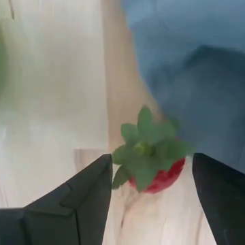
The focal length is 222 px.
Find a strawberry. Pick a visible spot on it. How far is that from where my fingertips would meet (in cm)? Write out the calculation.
Where the fingertips would meet: at (153, 162), depth ≈ 10.9 cm
Strawberry: at (150, 165), depth ≈ 10.9 cm
Ahead = object depth − fingertip depth = 10.9 − 10.9 = 0.0 cm
Right of the fingertips ≈ -0.1 cm
Down from the fingertips ≈ 0.2 cm
Straight-line distance = √(ahead² + right² + down²) = √(0.0² + (-0.1)² + 0.2²) = 0.2 cm
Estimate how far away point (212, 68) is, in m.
0.098
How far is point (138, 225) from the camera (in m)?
0.139
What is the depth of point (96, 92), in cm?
11.9
